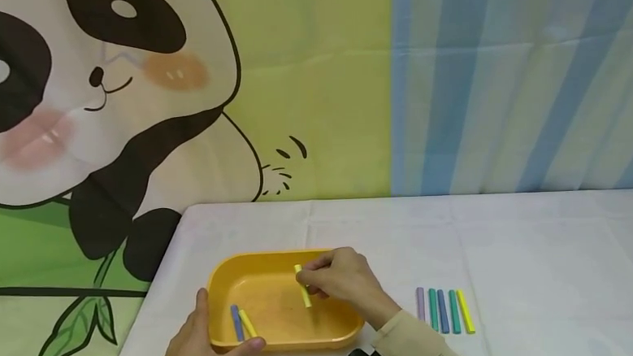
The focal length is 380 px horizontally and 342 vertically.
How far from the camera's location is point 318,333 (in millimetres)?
578

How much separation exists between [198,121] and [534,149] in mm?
588

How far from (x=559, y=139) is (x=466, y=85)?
0.227 metres

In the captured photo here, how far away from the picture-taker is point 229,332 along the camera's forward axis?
0.587m

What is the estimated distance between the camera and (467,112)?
1.948 feet

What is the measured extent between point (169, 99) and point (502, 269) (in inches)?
24.50

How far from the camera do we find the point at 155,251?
712mm

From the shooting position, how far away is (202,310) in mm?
546

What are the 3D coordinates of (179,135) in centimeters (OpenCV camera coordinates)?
(-24.0, -8.3, 68.8)

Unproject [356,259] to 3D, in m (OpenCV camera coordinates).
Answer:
(0.052, 0.118, 0.490)

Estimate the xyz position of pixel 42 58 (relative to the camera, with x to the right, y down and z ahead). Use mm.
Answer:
(-332, -161, 486)

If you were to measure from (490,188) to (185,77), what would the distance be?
0.602m

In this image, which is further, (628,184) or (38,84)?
(628,184)

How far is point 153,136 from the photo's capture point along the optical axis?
671mm

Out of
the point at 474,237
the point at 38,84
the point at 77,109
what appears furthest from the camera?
the point at 474,237

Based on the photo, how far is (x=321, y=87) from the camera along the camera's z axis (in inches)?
23.52

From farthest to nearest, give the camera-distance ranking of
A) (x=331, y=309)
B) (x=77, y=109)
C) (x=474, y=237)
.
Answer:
1. (x=474, y=237)
2. (x=331, y=309)
3. (x=77, y=109)

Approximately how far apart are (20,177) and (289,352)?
0.431m

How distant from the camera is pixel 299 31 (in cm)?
52.6

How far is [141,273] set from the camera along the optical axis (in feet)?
2.196

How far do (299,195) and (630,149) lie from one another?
61.6 cm

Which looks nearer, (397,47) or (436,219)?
(397,47)

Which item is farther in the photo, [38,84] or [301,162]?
[301,162]
